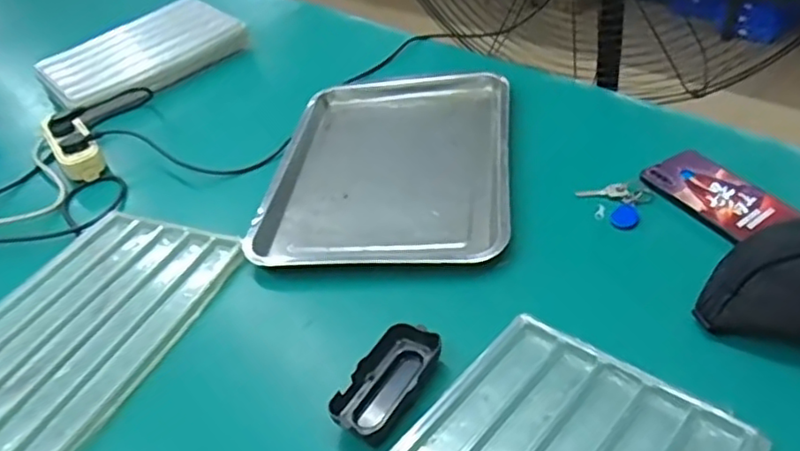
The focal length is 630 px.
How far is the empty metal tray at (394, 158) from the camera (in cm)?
79.4
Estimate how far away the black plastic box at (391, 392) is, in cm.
53.0
